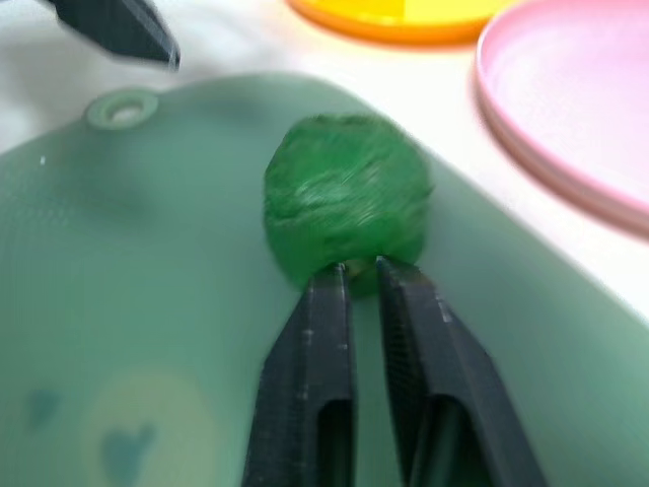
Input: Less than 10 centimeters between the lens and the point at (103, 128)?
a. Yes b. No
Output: b.
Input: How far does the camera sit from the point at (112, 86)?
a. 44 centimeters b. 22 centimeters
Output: b.
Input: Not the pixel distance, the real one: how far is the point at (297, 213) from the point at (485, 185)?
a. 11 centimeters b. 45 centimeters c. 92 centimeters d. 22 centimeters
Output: a.
